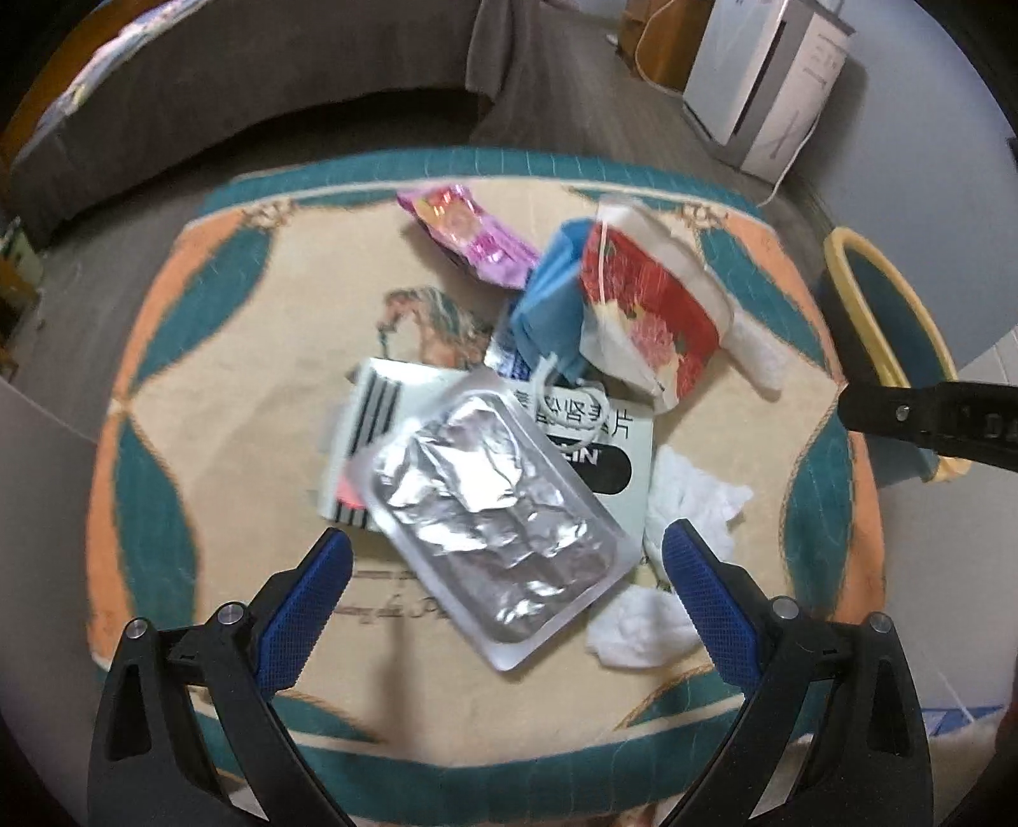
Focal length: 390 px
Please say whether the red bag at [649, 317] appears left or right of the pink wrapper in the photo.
right
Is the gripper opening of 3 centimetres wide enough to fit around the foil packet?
no
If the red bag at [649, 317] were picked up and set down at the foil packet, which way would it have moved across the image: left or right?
left
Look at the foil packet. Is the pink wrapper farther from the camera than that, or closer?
farther
